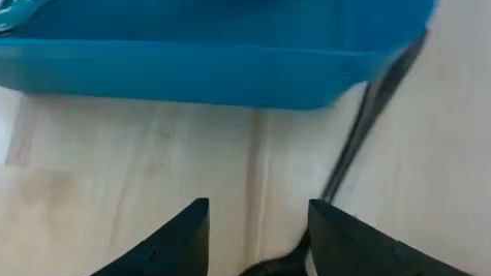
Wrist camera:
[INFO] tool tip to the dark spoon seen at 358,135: 0.062 metres.
